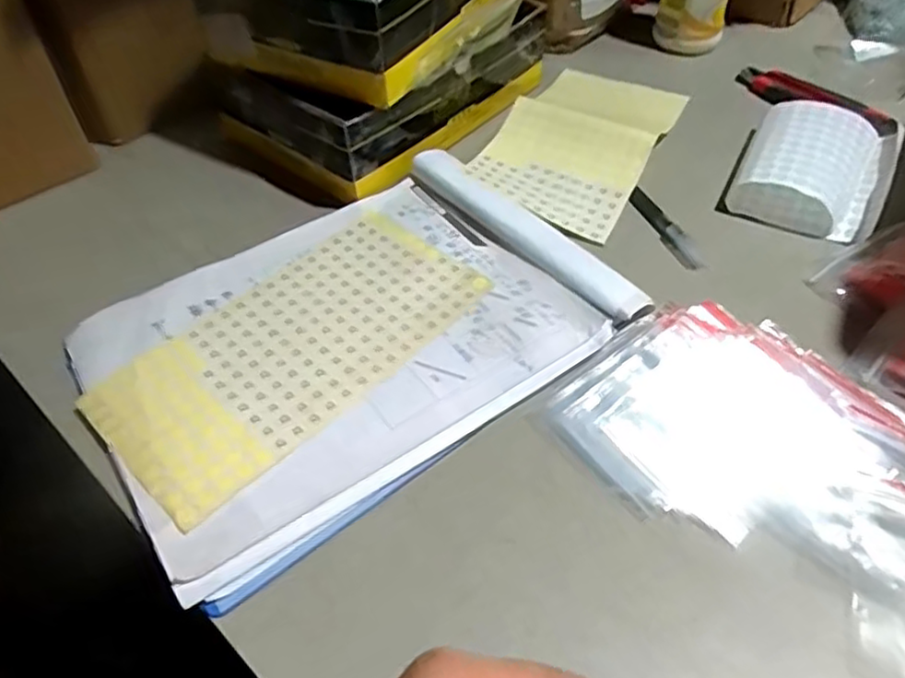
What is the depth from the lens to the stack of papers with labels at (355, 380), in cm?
43.5
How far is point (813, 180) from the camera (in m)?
0.50
